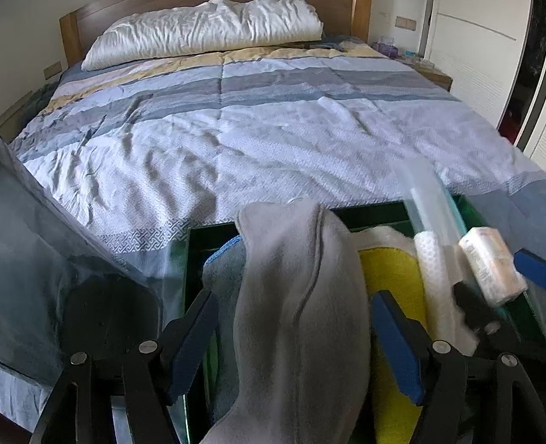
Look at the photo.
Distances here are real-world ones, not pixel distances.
### From point (331,92), how far is point (457,71)? Use a full sentence.
The distance from point (331,92) to point (457,71) is 1.296 m.

### What is the distance between the camera and point (457,71)? Use a full sentence.
The camera sees point (457,71) at a depth of 1.092 m.

### Find the depth of point (396,288). Use a full sentence.
Relative to the camera, point (396,288) sits at a depth of 0.157 m.

### What distance separates point (191,267) from the camera? Use a full sentence.
Point (191,267) lies at roughly 0.211 m from the camera.

### How far back from the lens is point (386,219)? Use a full sentence.
Along the camera's viewing axis, point (386,219) is 0.249 m out.

### I need to know which is nearer the camera, point (372,220) or point (312,121). Use a full sentence.
Measured from the camera, the closer of point (372,220) and point (312,121) is point (372,220).

